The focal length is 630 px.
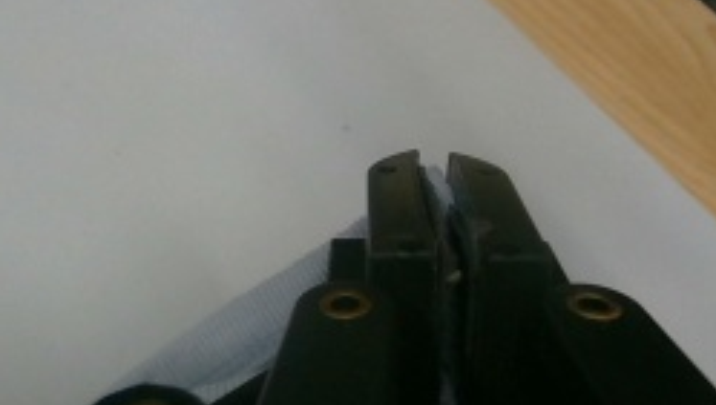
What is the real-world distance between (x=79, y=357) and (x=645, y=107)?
0.230 metres

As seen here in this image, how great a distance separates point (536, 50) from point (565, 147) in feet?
0.142

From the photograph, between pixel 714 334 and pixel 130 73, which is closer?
pixel 714 334

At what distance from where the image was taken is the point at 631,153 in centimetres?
22.5

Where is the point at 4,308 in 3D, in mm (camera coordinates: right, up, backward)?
(-107, -32, -192)

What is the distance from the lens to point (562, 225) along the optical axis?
0.697 ft

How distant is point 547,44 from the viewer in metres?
0.267

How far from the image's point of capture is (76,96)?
222mm

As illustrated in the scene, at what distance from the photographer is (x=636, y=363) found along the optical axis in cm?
6.4

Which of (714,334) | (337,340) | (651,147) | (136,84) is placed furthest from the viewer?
(651,147)

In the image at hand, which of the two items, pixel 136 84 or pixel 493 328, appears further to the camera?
pixel 136 84

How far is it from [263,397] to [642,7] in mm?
280

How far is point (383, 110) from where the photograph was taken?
22.7 cm

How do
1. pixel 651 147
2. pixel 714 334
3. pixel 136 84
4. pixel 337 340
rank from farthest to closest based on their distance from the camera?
pixel 651 147, pixel 136 84, pixel 714 334, pixel 337 340

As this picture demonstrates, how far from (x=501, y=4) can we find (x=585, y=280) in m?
0.133

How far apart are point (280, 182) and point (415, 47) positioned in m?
0.076

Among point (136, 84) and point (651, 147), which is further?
point (651, 147)

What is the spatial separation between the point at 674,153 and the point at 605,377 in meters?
0.217

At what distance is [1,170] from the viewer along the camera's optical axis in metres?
0.210

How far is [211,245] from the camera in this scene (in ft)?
0.668

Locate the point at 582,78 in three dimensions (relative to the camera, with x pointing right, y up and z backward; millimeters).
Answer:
(95, 52, -260)

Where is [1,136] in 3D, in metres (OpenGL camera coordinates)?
(-0.122, 0.023, -0.215)

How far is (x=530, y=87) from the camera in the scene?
234 mm
